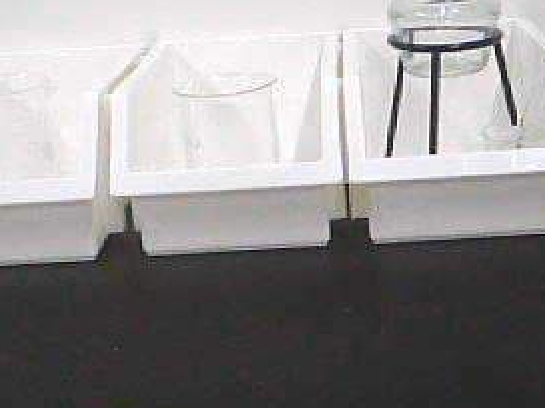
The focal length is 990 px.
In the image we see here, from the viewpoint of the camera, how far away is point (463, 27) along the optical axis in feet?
2.18

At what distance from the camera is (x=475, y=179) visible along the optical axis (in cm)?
63.5

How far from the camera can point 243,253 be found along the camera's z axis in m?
0.68

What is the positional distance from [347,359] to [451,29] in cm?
25.8

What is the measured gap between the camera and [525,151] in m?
0.63

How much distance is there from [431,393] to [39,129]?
0.45m

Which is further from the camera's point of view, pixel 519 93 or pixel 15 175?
pixel 15 175

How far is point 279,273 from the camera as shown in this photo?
639 millimetres

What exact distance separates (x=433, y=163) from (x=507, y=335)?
0.14 metres

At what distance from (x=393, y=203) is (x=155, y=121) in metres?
0.18

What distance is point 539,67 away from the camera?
2.286 feet

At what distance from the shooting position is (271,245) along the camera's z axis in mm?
678

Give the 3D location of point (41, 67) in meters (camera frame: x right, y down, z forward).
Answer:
(-0.194, -0.116, 0.850)

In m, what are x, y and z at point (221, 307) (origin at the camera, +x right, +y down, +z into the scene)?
(-0.031, 0.063, 0.599)

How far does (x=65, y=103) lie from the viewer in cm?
84.0

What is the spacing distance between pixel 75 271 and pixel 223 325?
5.69 inches

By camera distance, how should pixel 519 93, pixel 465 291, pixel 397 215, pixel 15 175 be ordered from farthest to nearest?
pixel 15 175
pixel 519 93
pixel 397 215
pixel 465 291

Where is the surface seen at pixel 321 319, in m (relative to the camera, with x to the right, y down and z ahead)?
(0.029, 0.067, 0.572)

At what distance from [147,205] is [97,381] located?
168 mm

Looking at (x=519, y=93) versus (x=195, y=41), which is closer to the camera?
(x=519, y=93)

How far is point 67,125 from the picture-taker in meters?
0.83

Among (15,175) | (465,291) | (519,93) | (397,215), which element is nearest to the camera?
(465,291)
